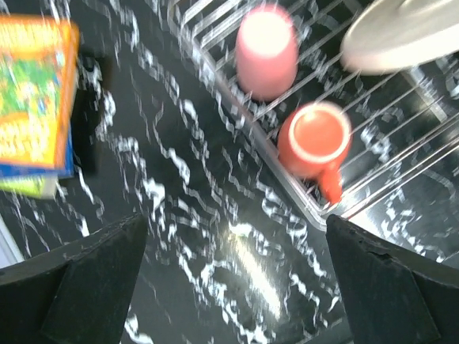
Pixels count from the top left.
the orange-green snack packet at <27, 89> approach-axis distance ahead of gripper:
0.280 m
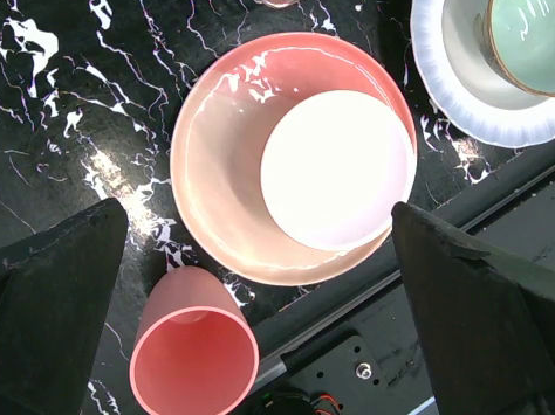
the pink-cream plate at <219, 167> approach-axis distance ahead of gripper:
0.142 m
